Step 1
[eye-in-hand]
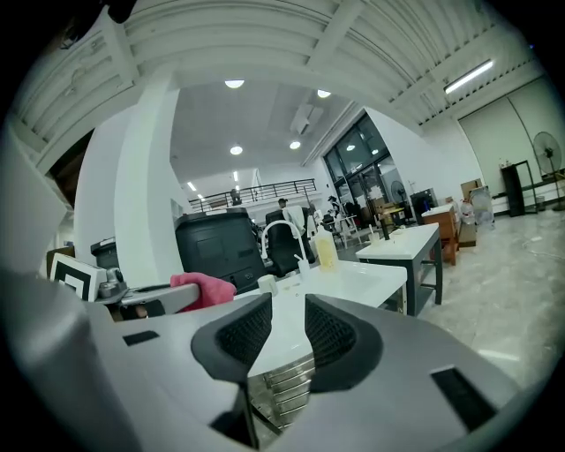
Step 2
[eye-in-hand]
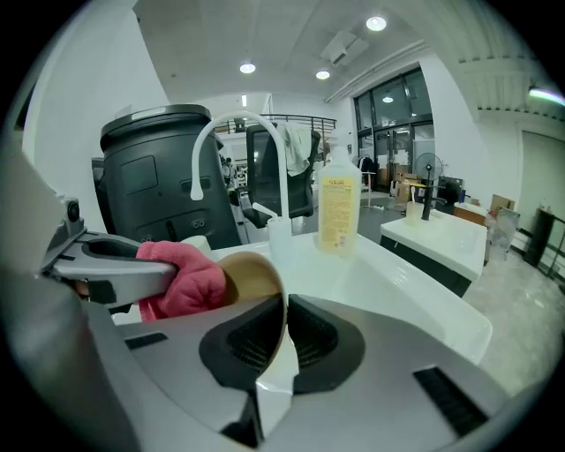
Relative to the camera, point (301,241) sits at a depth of 0.40 m.
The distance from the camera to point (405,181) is 3.28 m.
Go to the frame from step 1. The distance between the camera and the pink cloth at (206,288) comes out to 0.17 m.
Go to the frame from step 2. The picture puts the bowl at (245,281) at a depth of 0.13 m.
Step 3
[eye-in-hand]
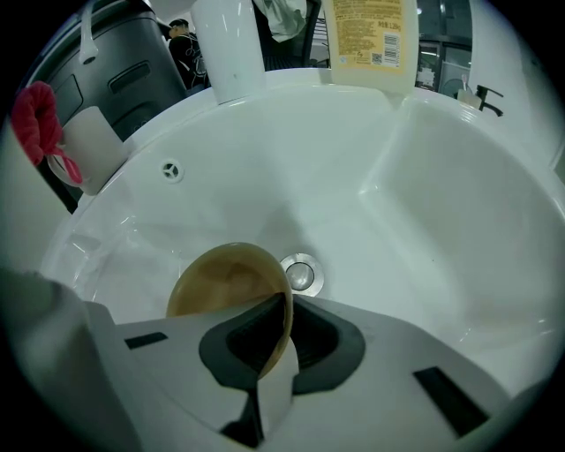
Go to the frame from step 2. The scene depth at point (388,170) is 3.84 m.
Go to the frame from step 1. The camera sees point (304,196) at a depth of 6.57 m.
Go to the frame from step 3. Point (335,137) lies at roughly 0.12 m from the camera.
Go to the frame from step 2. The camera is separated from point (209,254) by 0.30 m.
